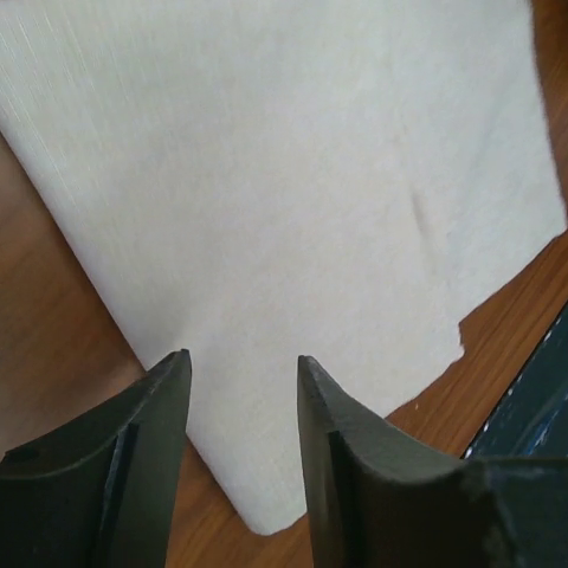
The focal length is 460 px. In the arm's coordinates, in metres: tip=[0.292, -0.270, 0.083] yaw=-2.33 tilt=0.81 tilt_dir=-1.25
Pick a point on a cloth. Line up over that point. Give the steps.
Cloth: at (277, 180)
Going straight down, the gripper lands at: (177, 318)
Offset right in the image ~ 0.050 m
Offset up in the image ~ 0.064 m
Image right, in the arm's axes = (cos(yaw), sin(yaw)) = (cos(-2.33), sin(-2.33)) = (-0.688, -0.725)
Image up, in the arm's axes = (-sin(yaw), cos(yaw)) = (0.725, -0.688)
Move = offset right * image right + offset up * image up = 0.050 * (-0.688, -0.725) + 0.064 * (0.725, -0.688) = (0.012, -0.080) m
Target = tip + move = (0.292, -0.270) + (0.012, -0.080) = (0.304, -0.350) m
Distance to move = sqrt(0.012**2 + (-0.080)**2) = 0.081 m
Already lined up (within 0.02 m)? 0.081 >= 0.02, so no
